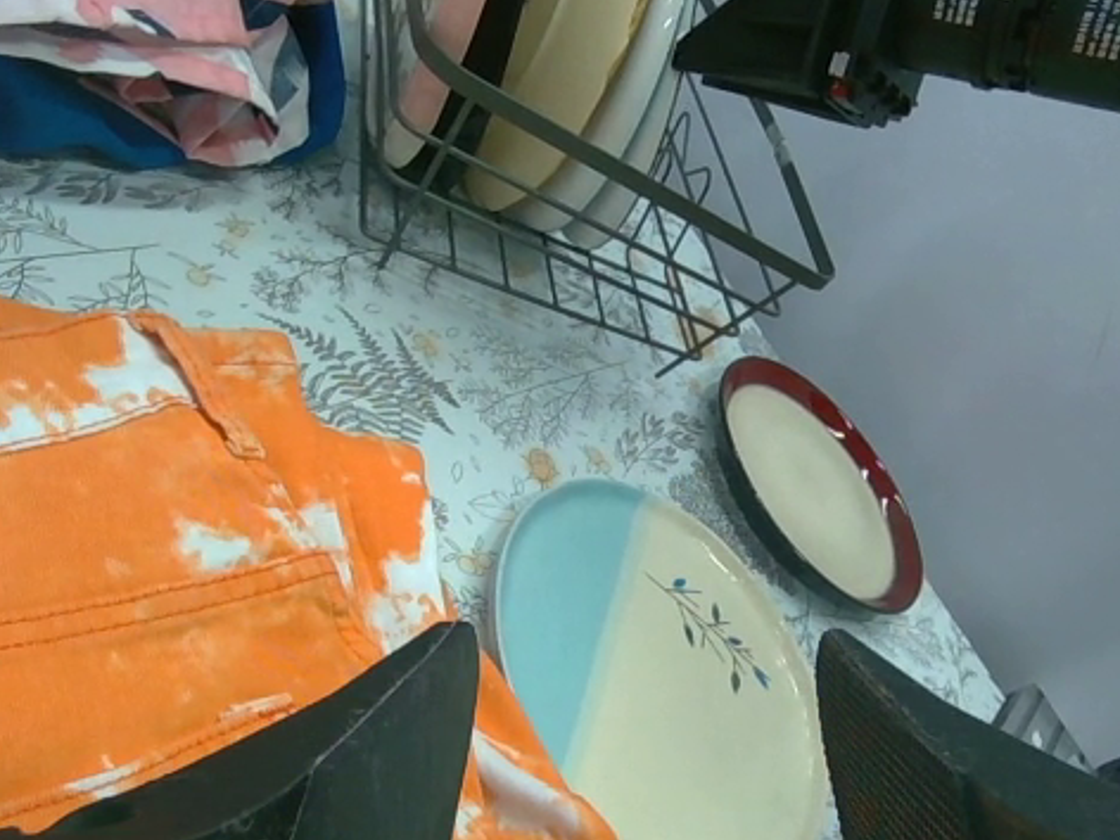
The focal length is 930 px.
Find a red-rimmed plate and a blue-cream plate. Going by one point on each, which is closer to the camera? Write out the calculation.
Red-rimmed plate: pixel (812, 485), depth ≈ 64.9 cm
Blue-cream plate: pixel (658, 675), depth ≈ 43.3 cm
Depths: 43.3 < 64.9
Closer: blue-cream plate
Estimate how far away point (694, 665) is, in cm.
45.4
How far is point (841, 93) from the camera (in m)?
0.38
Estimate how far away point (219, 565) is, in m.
0.27
